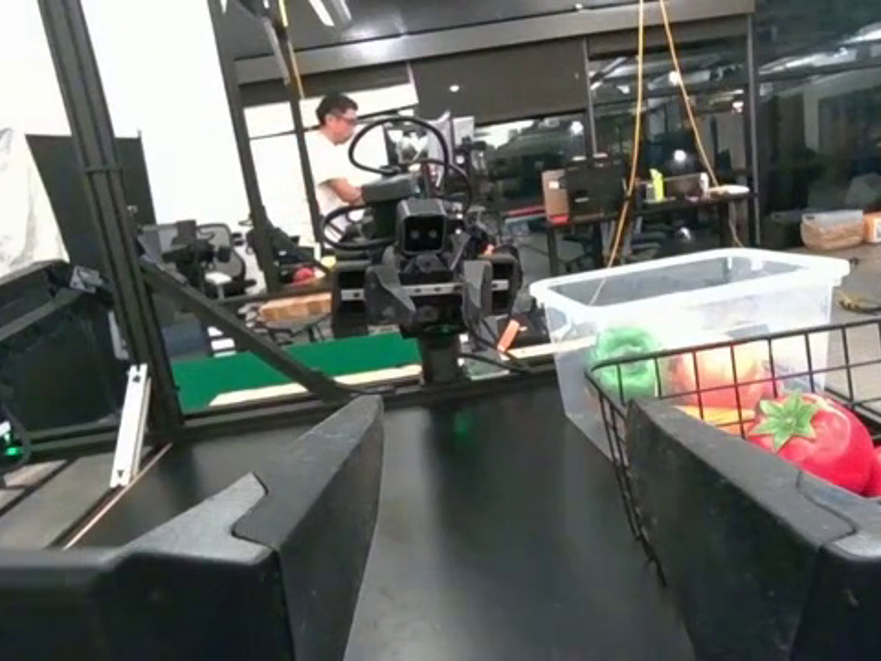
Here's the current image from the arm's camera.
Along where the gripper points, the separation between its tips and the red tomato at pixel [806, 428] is 210 mm.
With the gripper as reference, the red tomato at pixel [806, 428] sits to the right.
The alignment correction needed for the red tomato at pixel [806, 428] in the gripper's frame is 189 mm right and 122 mm down.
